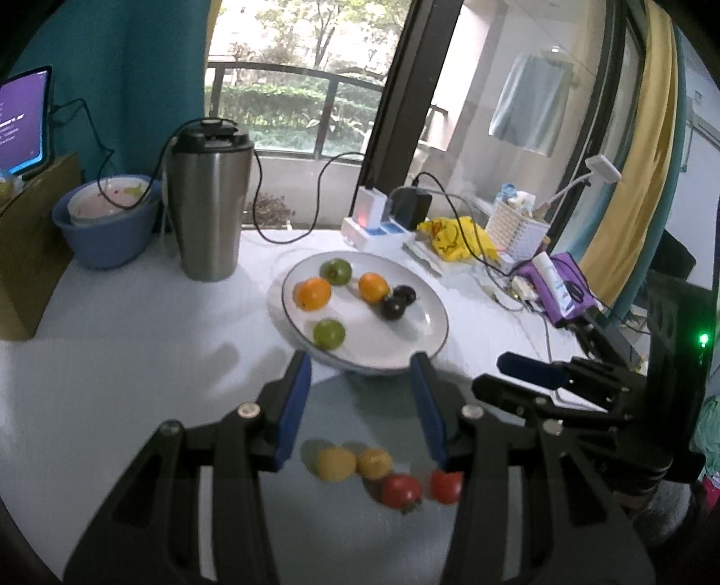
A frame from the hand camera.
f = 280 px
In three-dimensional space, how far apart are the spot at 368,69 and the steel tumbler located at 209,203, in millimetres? 405 millimetres
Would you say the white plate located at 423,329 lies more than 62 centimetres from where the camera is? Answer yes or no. no
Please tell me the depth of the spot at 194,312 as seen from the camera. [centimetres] 24.1 centimetres from the camera.
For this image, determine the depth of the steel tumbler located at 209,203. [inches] Roughly 8.8 inches from the viewpoint.
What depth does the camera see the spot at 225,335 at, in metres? Looks like 0.233 metres.
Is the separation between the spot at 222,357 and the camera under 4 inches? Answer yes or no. no
